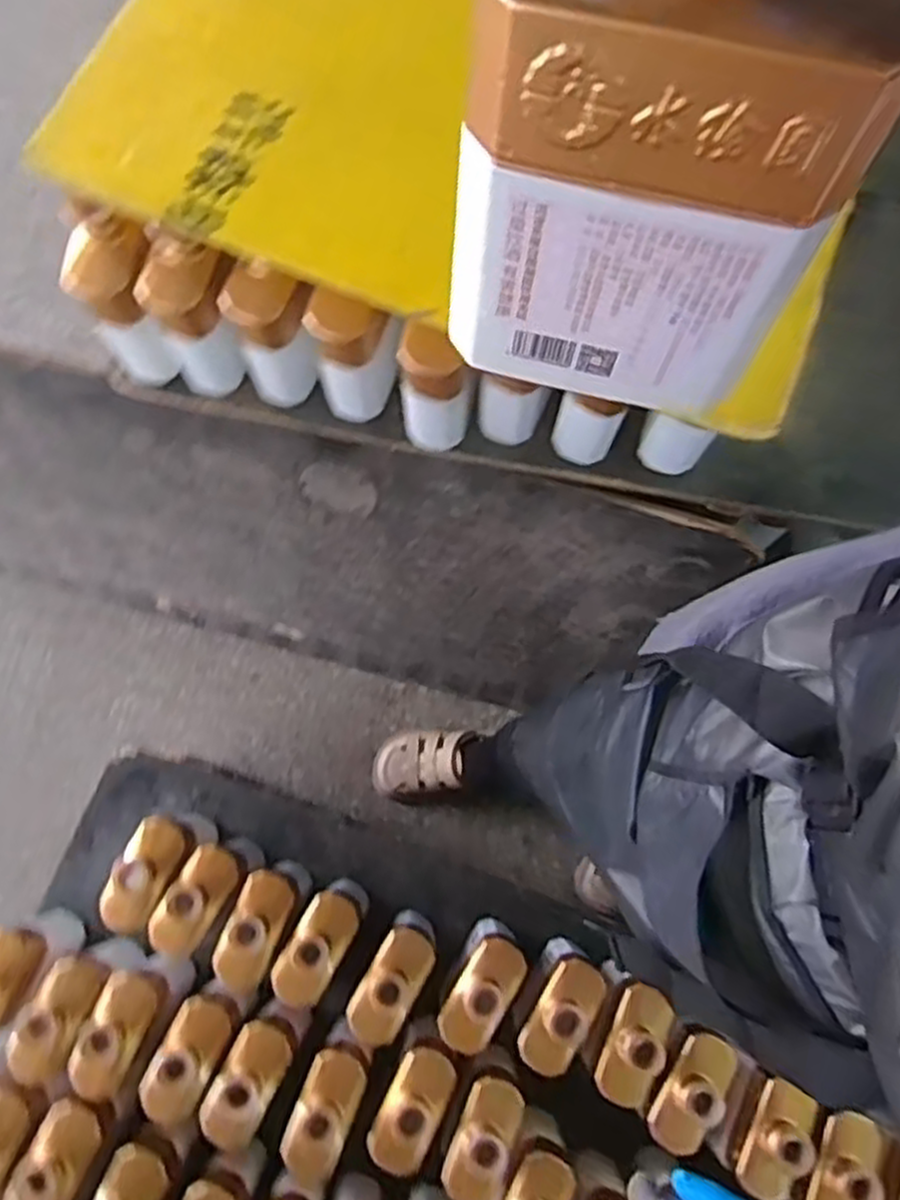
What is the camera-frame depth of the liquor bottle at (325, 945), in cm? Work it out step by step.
Edges: (353, 882), (284, 1006)
Physical size across the line of sight ≈ 15.5 cm
Size in the image = √((353 − 284)² + (1006 − 882)²) = 142 px
Focal length ≈ 790 px
Depth = focal length × physical size / size in the image = 790 × 15.5 / 142 = 86.2 cm
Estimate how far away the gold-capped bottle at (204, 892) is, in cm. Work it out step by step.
Edges: (242, 840), (157, 953)
Physical size across the line of sight ≈ 15.6 cm
Size in the image = √((242 − 157)² + (953 − 840)²) = 141 px
Depth = focal length × physical size / size in the image = 790 × 15.6 / 141 = 87.4 cm
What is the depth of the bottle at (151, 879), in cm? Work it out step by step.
Edges: (199, 816), (106, 931)
Physical size across the line of sight ≈ 16.4 cm
Size in the image = √((199 − 106)² + (931 − 816)²) = 148 px
Depth = focal length × physical size / size in the image = 790 × 16.4 / 148 = 87.5 cm
